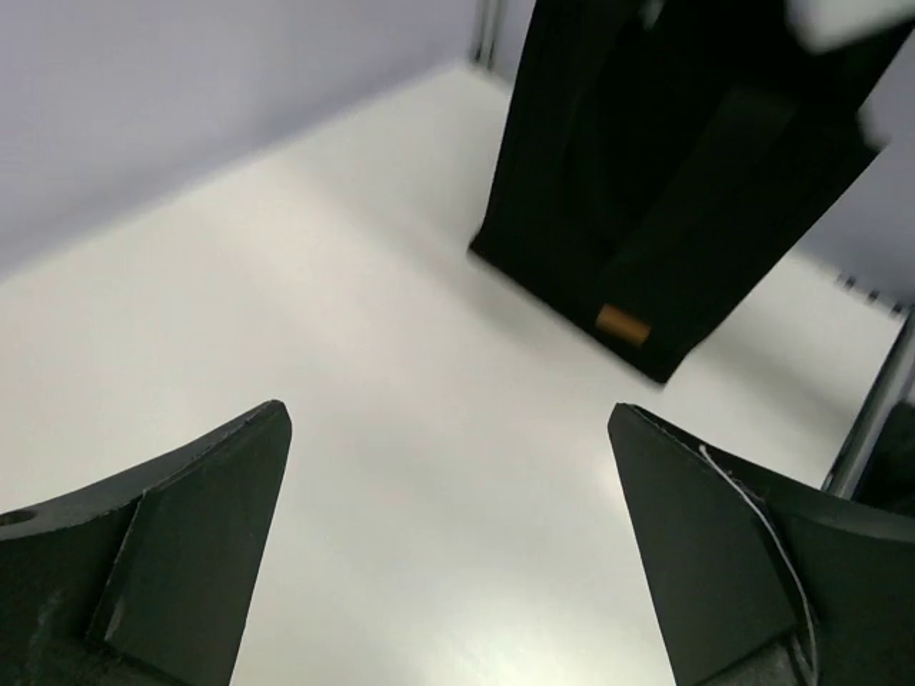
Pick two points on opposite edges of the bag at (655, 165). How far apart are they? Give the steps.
True size ~ 25.8 cm
Endpoints: (504, 125), (825, 211)
Size in the image = sqrt((825 - 504)**2 + (211 - 125)**2) = 332 px
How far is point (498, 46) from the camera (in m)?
0.906
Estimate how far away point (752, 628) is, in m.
0.081
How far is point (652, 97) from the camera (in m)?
0.361
